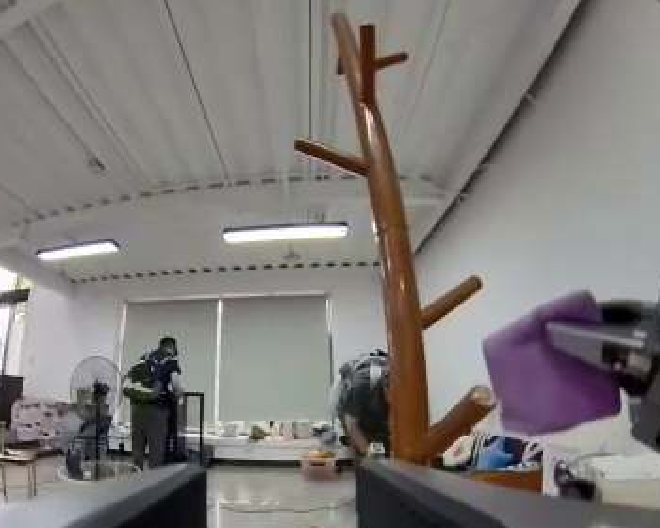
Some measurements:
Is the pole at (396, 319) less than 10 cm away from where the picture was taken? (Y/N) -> N
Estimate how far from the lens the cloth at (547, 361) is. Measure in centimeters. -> It's roughly 24.4 cm from the lens.
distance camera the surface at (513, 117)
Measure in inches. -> Estimated at 74.8 in.
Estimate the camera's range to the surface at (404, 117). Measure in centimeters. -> Approximately 202.5 cm.
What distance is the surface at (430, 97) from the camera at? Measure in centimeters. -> Looks like 186.5 cm.
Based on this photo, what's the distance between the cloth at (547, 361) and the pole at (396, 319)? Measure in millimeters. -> About 167 mm.
